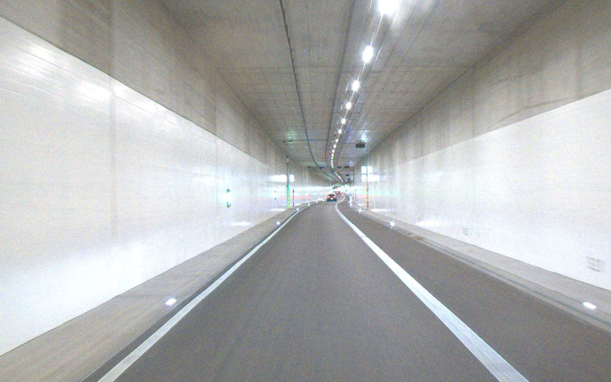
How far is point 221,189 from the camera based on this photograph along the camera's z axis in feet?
67.9

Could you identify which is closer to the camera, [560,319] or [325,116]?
[560,319]

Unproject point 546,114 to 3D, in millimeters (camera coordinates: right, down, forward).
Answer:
(4809, -1450, 13507)

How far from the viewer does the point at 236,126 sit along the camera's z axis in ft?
82.1

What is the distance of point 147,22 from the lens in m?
12.0

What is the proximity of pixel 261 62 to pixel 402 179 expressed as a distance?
19138 millimetres

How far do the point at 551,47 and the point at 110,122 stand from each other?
27.6 feet

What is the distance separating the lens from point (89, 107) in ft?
29.3

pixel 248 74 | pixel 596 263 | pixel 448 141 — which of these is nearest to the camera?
pixel 596 263

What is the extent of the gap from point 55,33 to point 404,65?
13.4 metres

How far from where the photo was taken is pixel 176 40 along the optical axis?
14.4 meters

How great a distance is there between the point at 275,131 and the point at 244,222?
1457 cm

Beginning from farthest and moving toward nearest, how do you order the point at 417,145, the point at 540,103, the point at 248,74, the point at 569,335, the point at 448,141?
1. the point at 417,145
2. the point at 448,141
3. the point at 248,74
4. the point at 540,103
5. the point at 569,335

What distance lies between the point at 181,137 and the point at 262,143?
2157 cm

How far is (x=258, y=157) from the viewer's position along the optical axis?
34.0 meters

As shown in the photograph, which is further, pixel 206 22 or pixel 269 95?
pixel 269 95

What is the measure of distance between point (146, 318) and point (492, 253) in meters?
11.0

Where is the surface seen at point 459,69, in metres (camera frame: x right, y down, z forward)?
(4.66, -3.50, 20.62)

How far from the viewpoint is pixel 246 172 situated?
28.2m

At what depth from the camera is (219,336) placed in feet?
24.1

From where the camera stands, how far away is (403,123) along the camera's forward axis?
1430 inches

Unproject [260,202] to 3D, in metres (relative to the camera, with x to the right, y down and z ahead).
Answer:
(-2.30, 0.55, 35.09)

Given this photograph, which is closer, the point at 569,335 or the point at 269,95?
the point at 569,335
